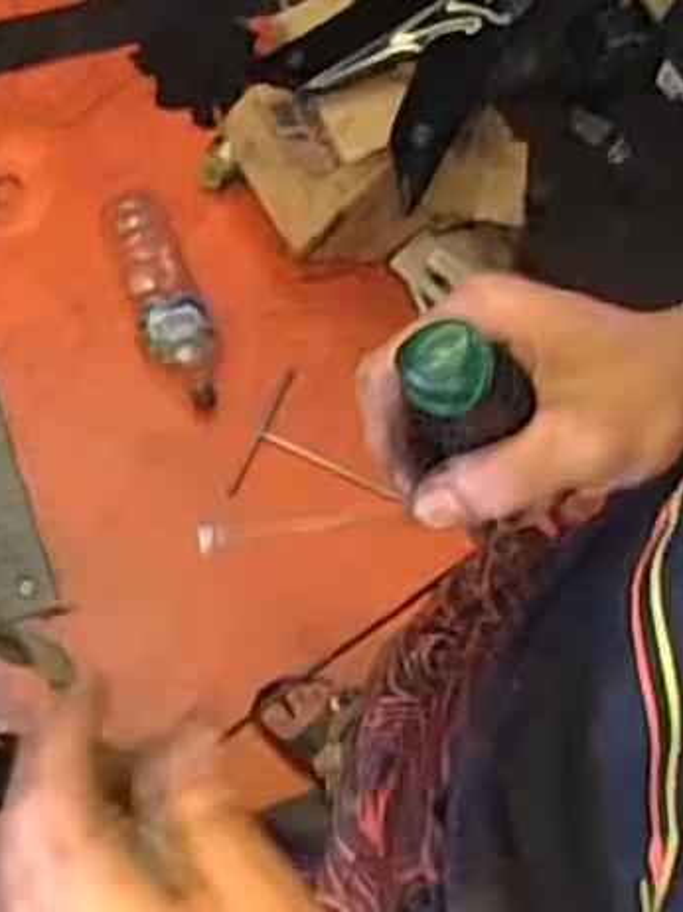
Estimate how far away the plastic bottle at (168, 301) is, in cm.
160.2
